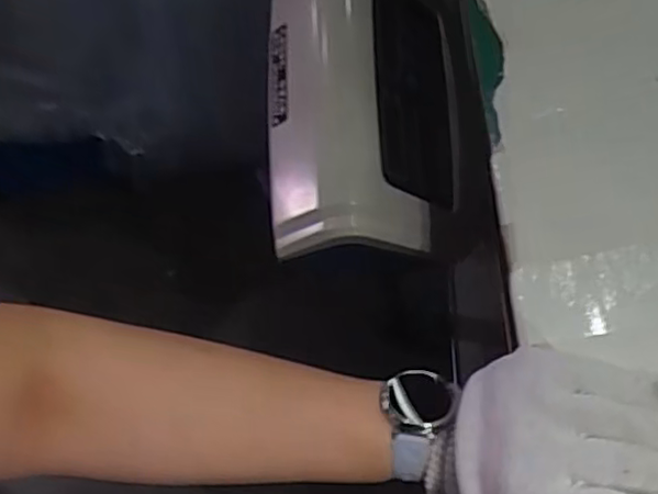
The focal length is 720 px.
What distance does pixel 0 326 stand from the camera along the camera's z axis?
1.076ft

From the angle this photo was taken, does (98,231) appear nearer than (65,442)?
No

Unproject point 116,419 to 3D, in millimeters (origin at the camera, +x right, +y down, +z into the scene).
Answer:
(-98, 81, 346)

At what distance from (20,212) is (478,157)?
30.66 inches

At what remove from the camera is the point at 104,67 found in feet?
2.940

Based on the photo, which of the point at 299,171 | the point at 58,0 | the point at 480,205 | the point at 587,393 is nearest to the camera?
the point at 587,393

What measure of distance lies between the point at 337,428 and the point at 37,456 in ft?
0.461

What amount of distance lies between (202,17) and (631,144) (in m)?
0.540

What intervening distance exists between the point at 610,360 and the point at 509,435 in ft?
0.219

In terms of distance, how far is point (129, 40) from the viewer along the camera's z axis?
2.815 ft

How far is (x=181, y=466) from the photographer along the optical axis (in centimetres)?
36.1

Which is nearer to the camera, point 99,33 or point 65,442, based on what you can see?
point 65,442

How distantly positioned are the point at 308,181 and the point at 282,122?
0.050 meters

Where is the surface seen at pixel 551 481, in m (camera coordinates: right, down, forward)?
(0.103, 0.109, 0.319)

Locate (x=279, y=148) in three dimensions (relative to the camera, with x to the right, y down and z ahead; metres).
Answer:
(-0.035, -0.071, 0.548)

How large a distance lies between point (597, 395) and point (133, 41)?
27.32 inches

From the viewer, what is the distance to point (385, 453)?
379mm

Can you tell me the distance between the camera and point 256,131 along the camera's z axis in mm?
929

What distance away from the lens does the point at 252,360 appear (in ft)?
1.271

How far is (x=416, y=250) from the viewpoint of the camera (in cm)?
51.4

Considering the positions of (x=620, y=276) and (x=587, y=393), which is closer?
(x=587, y=393)

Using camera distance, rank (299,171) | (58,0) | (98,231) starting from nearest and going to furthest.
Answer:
(299,171)
(58,0)
(98,231)

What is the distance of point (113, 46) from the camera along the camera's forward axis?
86.8 cm
